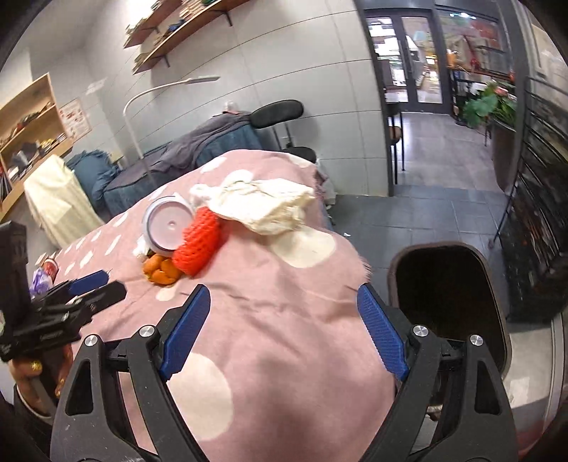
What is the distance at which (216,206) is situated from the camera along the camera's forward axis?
0.787 ft

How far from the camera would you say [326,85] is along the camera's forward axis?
995 mm

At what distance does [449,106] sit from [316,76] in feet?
11.59

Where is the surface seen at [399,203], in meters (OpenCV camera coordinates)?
(0.729, -0.172, 1.249)

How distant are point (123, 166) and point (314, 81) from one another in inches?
108.25

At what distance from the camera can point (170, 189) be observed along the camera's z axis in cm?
48.3

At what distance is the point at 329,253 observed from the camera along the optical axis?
199mm

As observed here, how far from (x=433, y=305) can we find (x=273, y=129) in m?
1.21

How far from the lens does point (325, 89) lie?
1.02 m

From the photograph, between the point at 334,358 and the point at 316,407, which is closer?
the point at 316,407

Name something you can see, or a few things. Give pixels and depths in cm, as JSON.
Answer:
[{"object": "brown bin", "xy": [454, 302], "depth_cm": 38.3}, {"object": "blanket", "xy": [284, 355], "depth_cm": 12.9}]

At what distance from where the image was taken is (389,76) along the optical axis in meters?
2.88

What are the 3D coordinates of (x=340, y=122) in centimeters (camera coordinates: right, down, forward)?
(32.0, -62.2, 112.8)

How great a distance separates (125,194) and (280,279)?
166.3 cm

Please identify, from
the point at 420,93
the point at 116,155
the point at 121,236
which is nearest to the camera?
the point at 121,236

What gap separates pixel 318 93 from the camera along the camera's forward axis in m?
1.05

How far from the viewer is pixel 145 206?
49.5 centimetres

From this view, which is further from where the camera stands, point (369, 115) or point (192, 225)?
point (369, 115)
